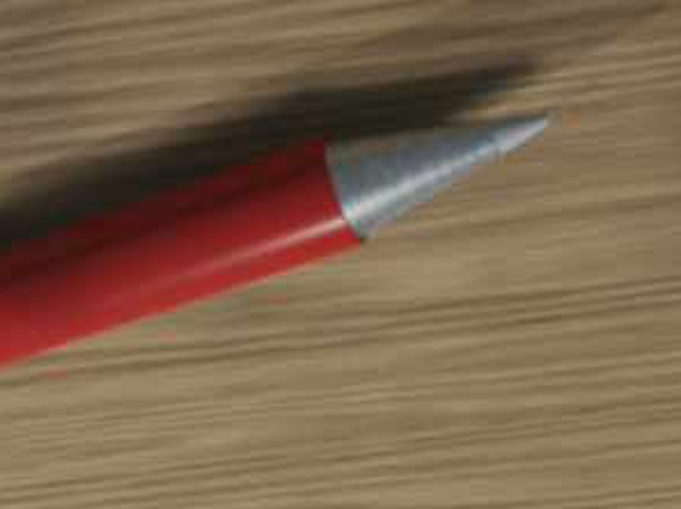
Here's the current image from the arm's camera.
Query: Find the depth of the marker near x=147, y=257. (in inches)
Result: 5.7 inches.
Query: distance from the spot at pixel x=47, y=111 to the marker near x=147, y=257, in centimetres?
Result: 2.8 centimetres.
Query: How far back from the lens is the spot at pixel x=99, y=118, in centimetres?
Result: 14.9 centimetres.
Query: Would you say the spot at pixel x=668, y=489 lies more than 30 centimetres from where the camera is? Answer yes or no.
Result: No.
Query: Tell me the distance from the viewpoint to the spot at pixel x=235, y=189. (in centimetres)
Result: 14.3 centimetres.
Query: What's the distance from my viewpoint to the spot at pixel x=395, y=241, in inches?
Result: 6.5 inches.
